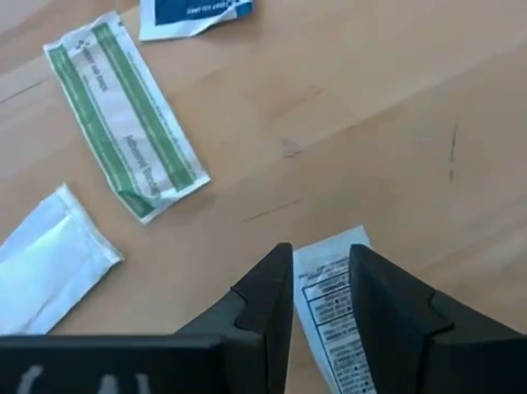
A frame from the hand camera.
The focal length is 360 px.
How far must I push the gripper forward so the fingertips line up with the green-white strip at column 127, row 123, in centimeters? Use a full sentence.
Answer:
Ignoring sideways offset, the green-white strip at column 127, row 123 is ahead of the fingertips along the tool axis by 4.1cm.
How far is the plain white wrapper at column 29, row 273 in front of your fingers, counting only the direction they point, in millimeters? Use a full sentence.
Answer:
The remaining forward travel before the fingers are even with the plain white wrapper at column 29, row 273 is 18mm.
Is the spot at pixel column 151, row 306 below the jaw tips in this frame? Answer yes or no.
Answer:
Yes.
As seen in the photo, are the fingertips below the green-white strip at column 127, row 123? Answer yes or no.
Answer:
Yes.
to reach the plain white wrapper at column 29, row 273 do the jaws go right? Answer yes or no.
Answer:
No
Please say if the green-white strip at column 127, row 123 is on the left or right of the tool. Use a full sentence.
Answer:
To center on the green-white strip at column 127, row 123, the arm must translate left.
